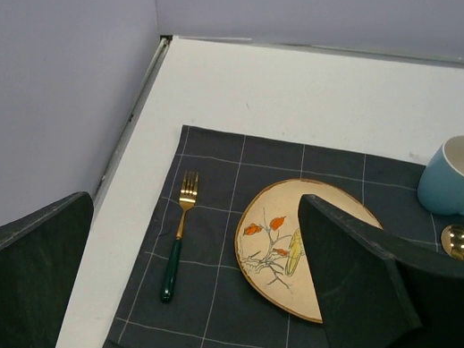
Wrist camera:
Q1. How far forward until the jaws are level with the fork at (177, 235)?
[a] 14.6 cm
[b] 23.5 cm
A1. [a]

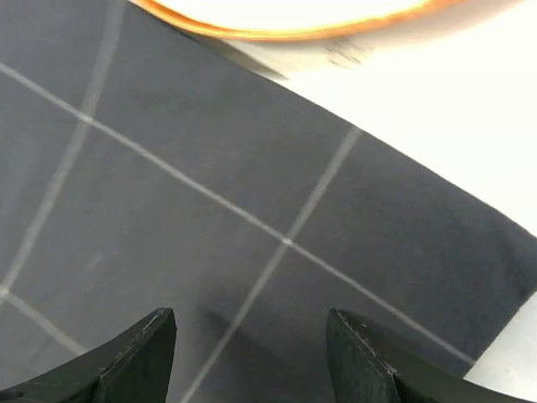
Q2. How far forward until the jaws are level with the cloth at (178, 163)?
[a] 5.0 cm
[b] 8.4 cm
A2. [a]

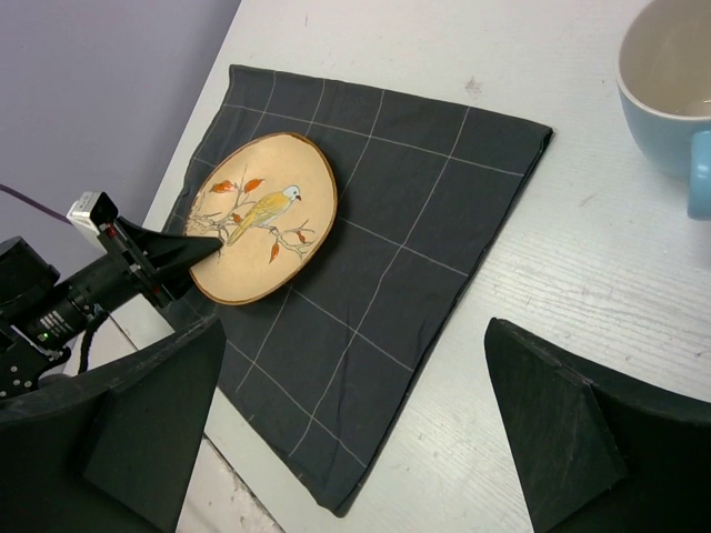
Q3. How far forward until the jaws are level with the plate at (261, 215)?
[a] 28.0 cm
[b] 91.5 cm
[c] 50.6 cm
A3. [a]

